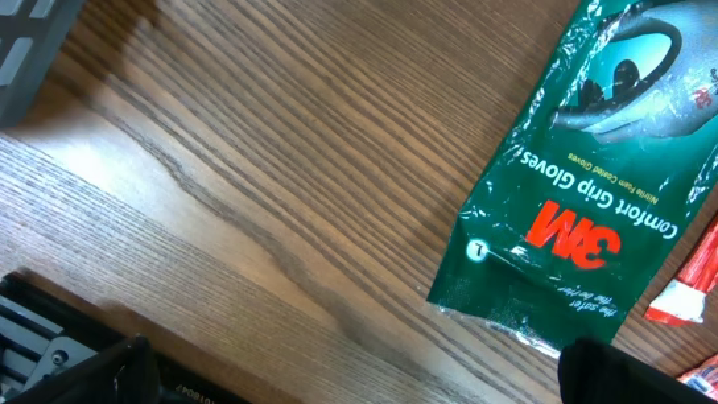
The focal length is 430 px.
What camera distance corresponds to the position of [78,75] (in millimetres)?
245

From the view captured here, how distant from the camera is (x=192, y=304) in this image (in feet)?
0.94

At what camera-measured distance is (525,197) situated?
0.26m

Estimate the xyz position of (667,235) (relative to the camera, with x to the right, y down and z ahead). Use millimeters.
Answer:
(192, 21, 261)

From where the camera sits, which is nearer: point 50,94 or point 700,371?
point 50,94

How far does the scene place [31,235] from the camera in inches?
10.63

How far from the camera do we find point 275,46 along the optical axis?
0.796 feet

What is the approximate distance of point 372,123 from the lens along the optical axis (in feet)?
0.84

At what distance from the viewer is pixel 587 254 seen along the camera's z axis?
0.26m

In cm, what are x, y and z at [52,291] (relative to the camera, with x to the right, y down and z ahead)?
(-20.1, 5.9, 28.1)

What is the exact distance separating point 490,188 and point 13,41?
244 millimetres

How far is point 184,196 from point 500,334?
0.23 metres

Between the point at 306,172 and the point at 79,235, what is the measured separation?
150mm

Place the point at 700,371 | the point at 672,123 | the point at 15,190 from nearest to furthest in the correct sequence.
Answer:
the point at 672,123 < the point at 15,190 < the point at 700,371

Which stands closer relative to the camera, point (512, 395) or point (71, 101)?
point (71, 101)

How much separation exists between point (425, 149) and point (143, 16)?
0.576ft

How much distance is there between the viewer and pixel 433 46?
0.801ft

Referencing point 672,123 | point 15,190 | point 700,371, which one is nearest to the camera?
point 672,123

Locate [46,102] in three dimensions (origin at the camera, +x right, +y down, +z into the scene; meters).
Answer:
(-0.180, -0.057, 0.248)

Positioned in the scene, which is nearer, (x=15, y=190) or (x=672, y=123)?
(x=672, y=123)

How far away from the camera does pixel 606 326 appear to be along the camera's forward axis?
0.28 metres

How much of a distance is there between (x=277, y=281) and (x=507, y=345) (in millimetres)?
167
